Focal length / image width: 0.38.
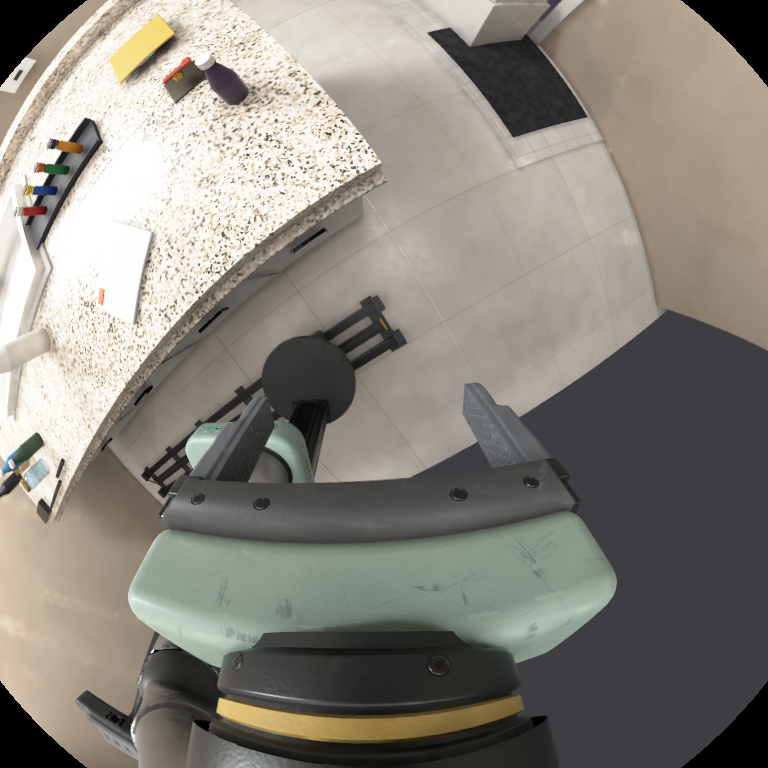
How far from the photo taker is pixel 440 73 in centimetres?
83.3

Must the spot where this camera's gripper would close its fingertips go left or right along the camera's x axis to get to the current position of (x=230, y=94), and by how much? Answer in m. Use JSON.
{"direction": "left", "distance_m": 0.222}

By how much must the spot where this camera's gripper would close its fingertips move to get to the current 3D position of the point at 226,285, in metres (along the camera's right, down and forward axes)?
(-0.268, -0.186, 0.282)

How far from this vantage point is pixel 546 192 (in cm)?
110.6

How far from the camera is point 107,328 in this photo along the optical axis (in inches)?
15.98

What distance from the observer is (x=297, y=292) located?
4.211ft

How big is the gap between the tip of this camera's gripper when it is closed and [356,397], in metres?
1.362

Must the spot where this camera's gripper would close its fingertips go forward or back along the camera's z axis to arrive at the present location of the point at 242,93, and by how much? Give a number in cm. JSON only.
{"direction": "forward", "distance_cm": 9.1}

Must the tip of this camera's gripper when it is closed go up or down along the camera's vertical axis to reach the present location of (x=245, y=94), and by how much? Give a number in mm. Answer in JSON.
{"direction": "up", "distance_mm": 471}

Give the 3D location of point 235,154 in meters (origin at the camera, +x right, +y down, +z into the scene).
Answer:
(-0.232, -0.359, 0.316)

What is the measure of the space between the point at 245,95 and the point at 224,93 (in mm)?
45

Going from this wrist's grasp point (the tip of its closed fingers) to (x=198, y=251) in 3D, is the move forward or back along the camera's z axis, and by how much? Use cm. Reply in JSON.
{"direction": "forward", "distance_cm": 21.3}

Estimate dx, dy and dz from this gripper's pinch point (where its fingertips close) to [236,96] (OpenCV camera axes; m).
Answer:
(-0.218, -0.457, 0.088)

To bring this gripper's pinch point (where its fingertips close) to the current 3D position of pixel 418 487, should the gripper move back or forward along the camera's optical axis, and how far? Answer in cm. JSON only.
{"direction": "back", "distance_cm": 9.2}

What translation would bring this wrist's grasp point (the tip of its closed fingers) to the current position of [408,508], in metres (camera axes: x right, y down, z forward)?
(0.016, 0.017, -0.098)

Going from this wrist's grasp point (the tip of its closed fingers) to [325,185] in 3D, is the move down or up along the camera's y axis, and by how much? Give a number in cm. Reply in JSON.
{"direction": "up", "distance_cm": 30.2}

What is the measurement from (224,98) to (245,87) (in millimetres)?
38

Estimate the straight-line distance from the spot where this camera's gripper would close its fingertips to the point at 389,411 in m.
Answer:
1.404

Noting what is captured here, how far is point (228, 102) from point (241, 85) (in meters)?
0.039

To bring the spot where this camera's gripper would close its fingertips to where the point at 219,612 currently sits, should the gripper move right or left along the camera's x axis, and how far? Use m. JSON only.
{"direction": "left", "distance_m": 0.021}
